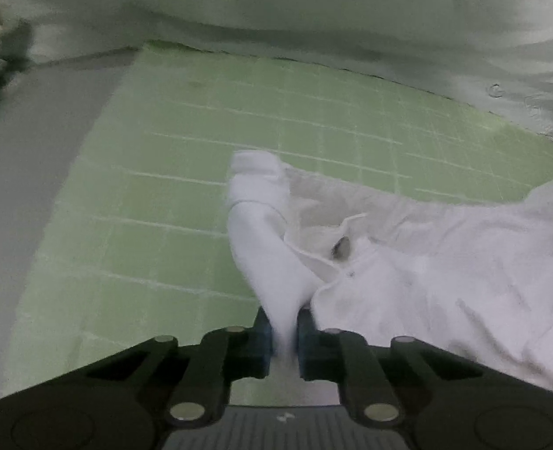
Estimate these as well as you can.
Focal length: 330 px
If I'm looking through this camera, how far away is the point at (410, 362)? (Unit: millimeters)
75 mm
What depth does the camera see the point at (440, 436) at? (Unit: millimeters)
46 mm
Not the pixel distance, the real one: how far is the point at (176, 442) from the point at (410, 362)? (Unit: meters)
0.060 m
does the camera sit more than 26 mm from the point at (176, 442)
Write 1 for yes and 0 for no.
1
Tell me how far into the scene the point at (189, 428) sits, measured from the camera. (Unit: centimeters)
5.2 cm
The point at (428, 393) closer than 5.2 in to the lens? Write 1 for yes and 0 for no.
1
